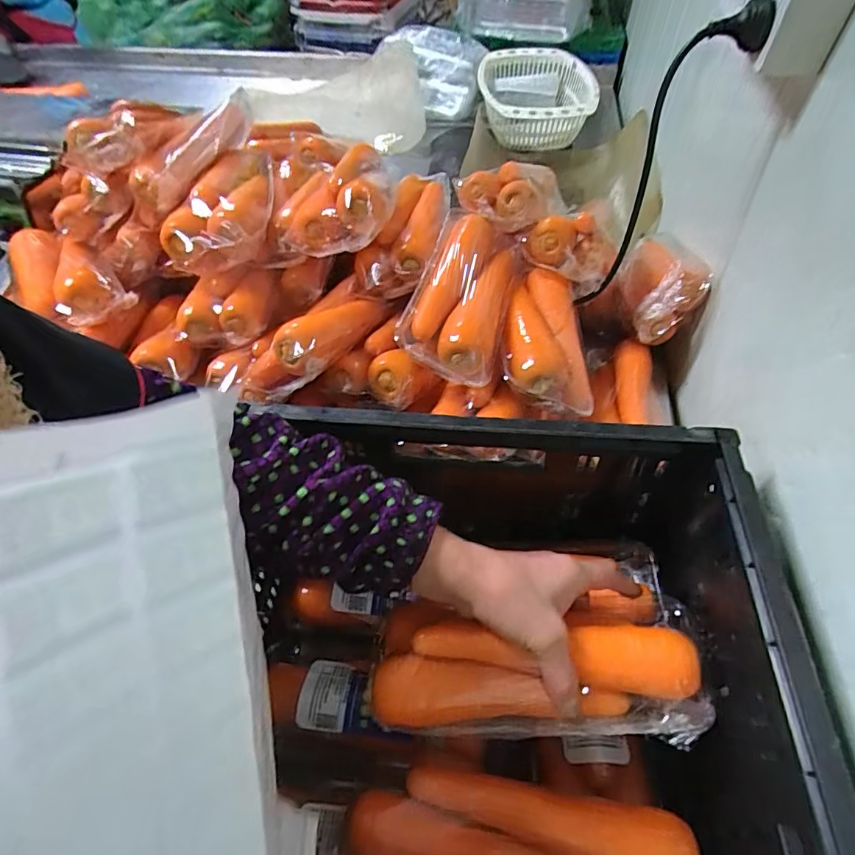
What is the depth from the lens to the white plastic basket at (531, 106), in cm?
106.4
